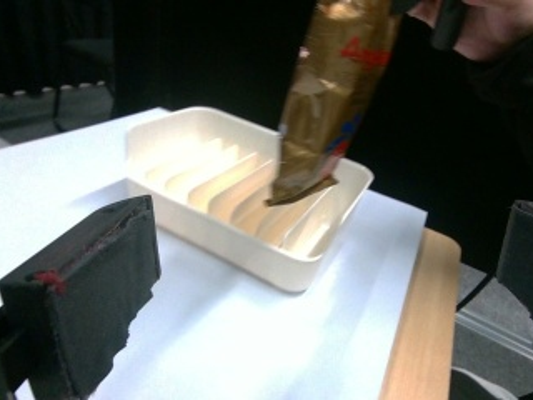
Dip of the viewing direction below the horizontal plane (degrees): 30
